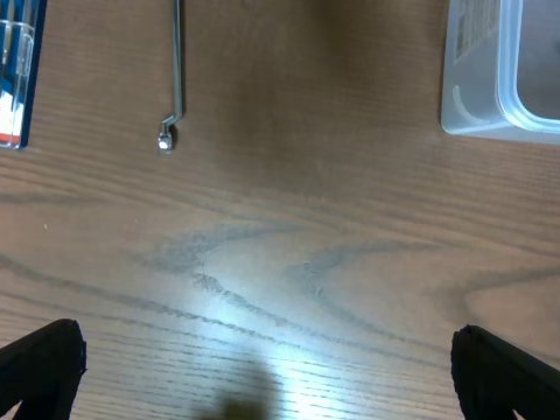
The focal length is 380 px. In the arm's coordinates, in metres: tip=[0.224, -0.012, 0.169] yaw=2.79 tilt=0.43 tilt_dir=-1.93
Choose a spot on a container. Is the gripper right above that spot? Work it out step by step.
Container: at (529, 79)
Spot straight below the gripper: (266, 250)
Error right in the image ≈ 0.186 m
Error up in the image ≈ 0.125 m
Image right, in the arm's axes = (cos(yaw), sin(yaw)) = (cos(2.79), sin(2.79)) = (-0.939, 0.344)
Image up, in the arm's axes = (-sin(yaw), cos(yaw)) = (-0.344, -0.939)
Move = error right × image right + error up × image up = 0.186 × (-0.939, 0.344) + 0.125 × (-0.344, -0.939) = (-0.218, -0.053) m
New position = tip + move = (0.224, -0.012) + (-0.218, -0.053) = (0.006, -0.065) m
Distance to move = √((-0.218)² + (-0.053)²) = 0.224 m
Lined up (within 0.02 m)? 0.224 ≥ 0.02, so no
